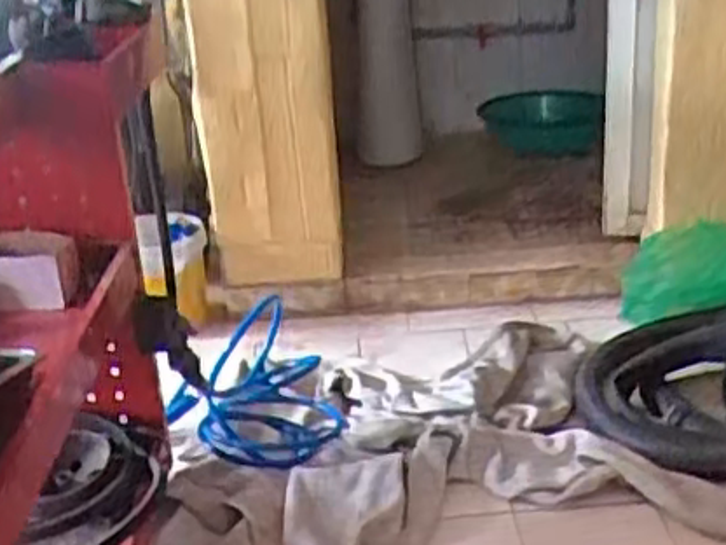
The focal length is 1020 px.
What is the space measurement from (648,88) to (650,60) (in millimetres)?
76

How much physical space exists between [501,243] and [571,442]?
89.1cm

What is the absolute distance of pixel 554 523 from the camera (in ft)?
4.722

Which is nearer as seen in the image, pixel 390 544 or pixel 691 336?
pixel 390 544

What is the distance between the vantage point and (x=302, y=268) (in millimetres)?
2141

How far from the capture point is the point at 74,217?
4.861 feet

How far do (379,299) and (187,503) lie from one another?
0.838m

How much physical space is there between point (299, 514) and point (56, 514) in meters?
0.314

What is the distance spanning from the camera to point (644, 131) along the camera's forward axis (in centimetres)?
218.7

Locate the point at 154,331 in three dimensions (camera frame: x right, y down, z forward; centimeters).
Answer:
(-26.9, 7.6, 133.6)

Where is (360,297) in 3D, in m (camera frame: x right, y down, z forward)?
(-0.005, 0.054, 2.191)

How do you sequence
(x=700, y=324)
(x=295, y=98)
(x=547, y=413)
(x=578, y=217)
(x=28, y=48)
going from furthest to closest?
(x=578, y=217)
(x=295, y=98)
(x=700, y=324)
(x=547, y=413)
(x=28, y=48)

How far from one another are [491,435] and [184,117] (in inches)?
59.20

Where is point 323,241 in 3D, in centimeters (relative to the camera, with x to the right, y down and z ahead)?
(-8.3, -6.5, 217.0)

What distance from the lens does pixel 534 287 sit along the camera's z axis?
2.175m

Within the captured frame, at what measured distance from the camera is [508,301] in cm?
219.3

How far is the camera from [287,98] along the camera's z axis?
202.6 cm

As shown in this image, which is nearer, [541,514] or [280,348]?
[541,514]

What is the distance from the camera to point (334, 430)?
1.615 metres

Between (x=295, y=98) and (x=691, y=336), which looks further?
(x=295, y=98)

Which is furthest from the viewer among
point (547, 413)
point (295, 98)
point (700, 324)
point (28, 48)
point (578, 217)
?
point (578, 217)

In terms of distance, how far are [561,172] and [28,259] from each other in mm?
1695

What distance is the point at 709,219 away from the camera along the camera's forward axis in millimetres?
2172
